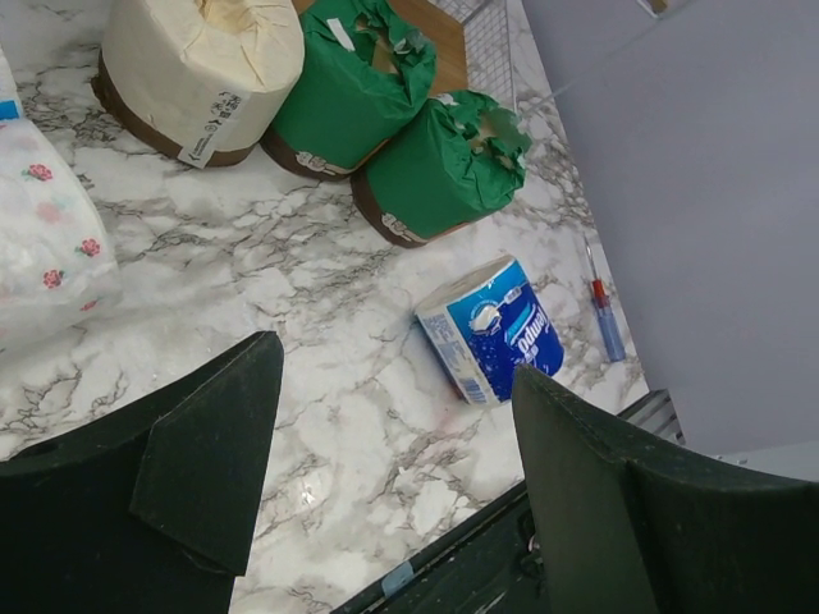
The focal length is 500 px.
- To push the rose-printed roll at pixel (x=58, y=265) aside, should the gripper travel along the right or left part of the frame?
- left
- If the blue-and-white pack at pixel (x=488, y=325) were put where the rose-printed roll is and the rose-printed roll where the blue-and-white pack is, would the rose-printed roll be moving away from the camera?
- yes
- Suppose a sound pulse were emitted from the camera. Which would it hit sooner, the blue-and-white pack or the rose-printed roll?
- the rose-printed roll
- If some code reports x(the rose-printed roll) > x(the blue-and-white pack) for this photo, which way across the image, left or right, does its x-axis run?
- left
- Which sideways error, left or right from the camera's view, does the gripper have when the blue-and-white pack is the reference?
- left
